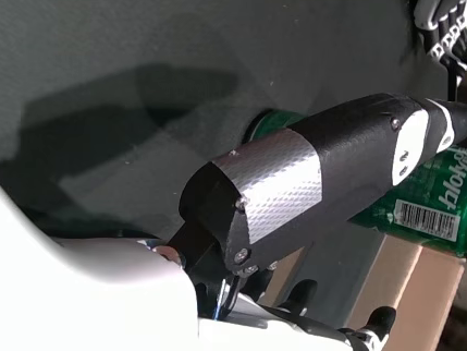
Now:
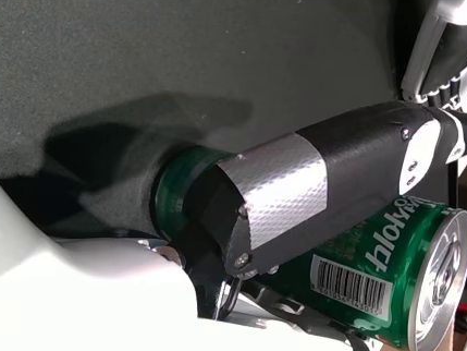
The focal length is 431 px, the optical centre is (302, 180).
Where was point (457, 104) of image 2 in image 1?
[462, 24]
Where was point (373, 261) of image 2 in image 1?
[445, 202]
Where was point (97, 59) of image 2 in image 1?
[201, 53]
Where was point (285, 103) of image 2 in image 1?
[327, 55]
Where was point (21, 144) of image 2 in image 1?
[160, 135]
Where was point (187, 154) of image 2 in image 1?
[266, 118]
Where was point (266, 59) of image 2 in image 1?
[313, 20]
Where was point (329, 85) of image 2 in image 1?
[358, 30]
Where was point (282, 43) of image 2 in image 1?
[324, 1]
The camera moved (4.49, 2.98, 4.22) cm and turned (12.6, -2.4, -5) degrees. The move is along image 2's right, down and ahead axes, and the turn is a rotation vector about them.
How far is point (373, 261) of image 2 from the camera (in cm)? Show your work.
Match in image 1: (445, 202)
Lens distortion: small
Corrected for the turn = (445, 202) rotated by (-12.6, 2.4, 5) degrees = (465, 315)
Disparity in x = 465 - 373 = 92 px
Pixels from centre = 465 - 302 = 163 px
Depth = (focal length · move right - pixels from centre · move ahead) / disparity = (431 · 4.49 - 163 · 4.22) / 92 = (1935.19 - 687.86) / 92 = 1247.33 / 92 = 13.6 cm
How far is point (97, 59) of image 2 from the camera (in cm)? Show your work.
Match in image 1: (201, 53)
Lens distortion: small
Corrected for the turn = (201, 53) rotated by (-12.6, 2.4, 5) degrees = (230, 145)
Disparity in x = 230 - 97 = 133 px
Pixels from centre = 230 - 302 = -72 px
Depth = (focal length · move right - pixels from centre · move ahead) / disparity = (431 · 4.49 - (-72) · 4.22) / 133 = (1935.19 - (-303.84)) / 133 = 2239.03 / 133 = 16.8 cm
